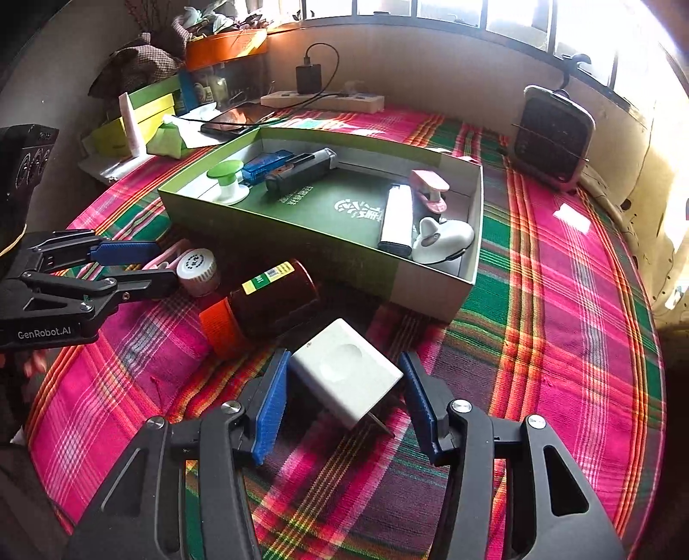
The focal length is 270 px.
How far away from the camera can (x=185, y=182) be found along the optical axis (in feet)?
0.654

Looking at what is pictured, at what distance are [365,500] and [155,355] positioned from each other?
0.138m

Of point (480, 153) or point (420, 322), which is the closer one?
point (420, 322)

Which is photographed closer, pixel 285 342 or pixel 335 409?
pixel 335 409

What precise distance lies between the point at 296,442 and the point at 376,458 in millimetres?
36

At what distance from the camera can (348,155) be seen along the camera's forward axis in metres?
0.242

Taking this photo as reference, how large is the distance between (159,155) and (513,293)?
488mm

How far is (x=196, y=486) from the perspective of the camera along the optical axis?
85 millimetres

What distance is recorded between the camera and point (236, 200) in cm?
21.0

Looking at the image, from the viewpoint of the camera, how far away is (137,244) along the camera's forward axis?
6.13 inches

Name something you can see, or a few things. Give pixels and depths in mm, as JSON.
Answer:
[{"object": "plaid cloth", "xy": [560, 345], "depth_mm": 128}, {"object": "white plastic plug adapter", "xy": [344, 373], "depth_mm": 105}]

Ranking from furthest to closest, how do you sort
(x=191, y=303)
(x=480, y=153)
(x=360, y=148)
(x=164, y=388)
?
(x=480, y=153), (x=360, y=148), (x=191, y=303), (x=164, y=388)

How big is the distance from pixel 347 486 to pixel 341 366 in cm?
5.5

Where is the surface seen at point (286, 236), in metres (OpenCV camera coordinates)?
(-0.032, -0.030, 0.145)

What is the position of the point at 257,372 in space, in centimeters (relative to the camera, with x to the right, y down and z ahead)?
(-4.3, 4.2, 12.5)

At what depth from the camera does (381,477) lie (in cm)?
9.4

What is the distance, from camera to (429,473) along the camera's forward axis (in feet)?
0.306

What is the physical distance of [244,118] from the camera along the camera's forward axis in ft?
1.159
